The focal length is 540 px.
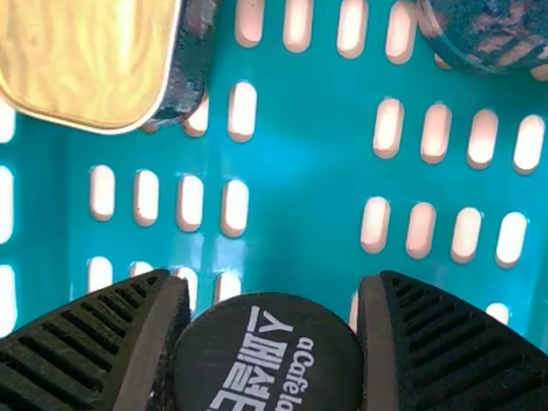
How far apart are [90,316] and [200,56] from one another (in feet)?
0.356

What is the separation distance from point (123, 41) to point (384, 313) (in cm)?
10.7

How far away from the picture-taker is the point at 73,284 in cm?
22.4

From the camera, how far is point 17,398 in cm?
8.2

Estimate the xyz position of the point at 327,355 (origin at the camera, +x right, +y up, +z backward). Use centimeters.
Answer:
(1.1, -3.1, -10.7)

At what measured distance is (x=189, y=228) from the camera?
21.6cm

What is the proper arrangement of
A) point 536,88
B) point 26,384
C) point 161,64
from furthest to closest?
1. point 536,88
2. point 161,64
3. point 26,384

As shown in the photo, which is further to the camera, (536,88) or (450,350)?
(536,88)

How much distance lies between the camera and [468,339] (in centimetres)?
9.6

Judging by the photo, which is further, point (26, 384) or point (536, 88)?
point (536, 88)

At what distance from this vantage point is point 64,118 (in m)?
0.162

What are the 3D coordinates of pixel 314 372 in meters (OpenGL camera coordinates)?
(0.008, -0.033, -0.104)

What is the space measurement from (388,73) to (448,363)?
0.443 ft

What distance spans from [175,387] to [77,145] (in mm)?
138

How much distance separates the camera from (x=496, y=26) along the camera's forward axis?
134 millimetres

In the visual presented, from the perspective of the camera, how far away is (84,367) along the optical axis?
0.090 m

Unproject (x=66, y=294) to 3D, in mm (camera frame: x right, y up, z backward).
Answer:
(-85, -37, -223)

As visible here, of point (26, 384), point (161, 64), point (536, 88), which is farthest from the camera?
point (536, 88)

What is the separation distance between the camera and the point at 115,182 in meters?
0.216

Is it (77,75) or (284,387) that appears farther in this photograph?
(77,75)

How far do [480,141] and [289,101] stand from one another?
0.243ft

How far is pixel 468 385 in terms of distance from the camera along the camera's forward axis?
83 mm

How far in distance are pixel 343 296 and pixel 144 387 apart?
0.447 ft
